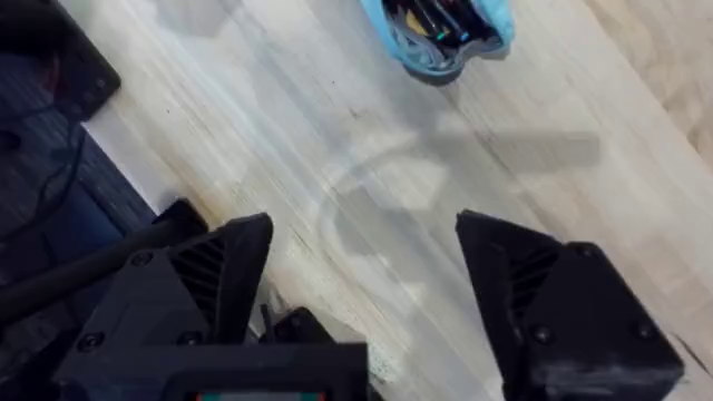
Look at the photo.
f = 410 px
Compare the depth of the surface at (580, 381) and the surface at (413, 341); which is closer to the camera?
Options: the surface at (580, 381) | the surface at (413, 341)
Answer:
the surface at (580, 381)
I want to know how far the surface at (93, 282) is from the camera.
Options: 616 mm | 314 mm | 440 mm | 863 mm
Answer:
314 mm
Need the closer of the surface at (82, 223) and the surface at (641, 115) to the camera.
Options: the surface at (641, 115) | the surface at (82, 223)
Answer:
the surface at (641, 115)
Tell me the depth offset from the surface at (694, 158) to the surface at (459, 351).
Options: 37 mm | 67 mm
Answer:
67 mm
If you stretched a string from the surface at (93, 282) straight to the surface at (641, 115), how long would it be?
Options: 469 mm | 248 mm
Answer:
469 mm
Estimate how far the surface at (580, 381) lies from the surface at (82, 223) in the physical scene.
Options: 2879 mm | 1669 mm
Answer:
1669 mm
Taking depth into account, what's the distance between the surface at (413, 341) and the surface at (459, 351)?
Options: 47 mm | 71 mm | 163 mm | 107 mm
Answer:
47 mm
